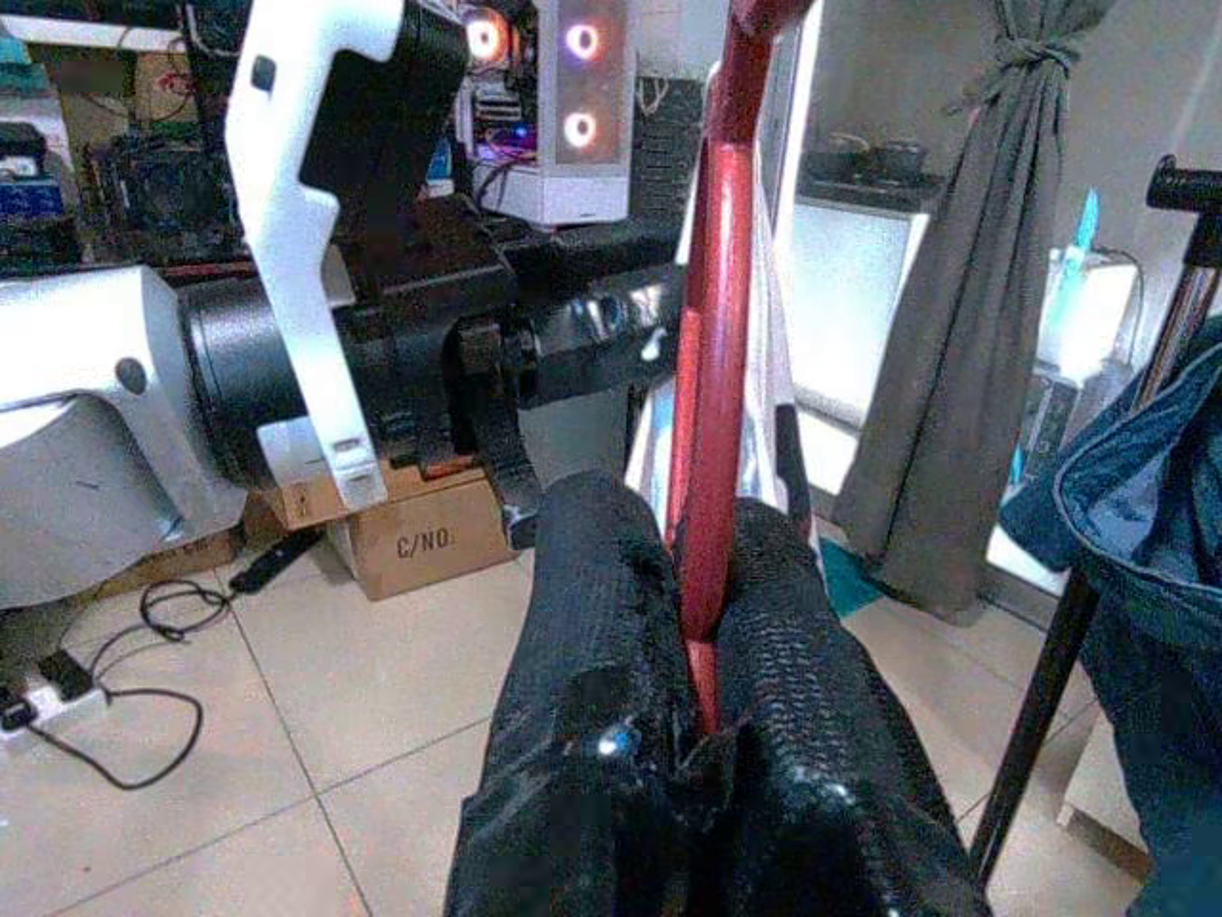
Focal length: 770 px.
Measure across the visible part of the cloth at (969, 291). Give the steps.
Real size ≈ 19.6 cm
Edges: (910, 276), (1040, 310)
Size in the image = sqrt((1040 - 910)^2 + (310 - 276)^2) = 134 px
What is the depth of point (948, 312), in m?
1.217
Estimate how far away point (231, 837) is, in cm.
98.6
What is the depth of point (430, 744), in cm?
110.2
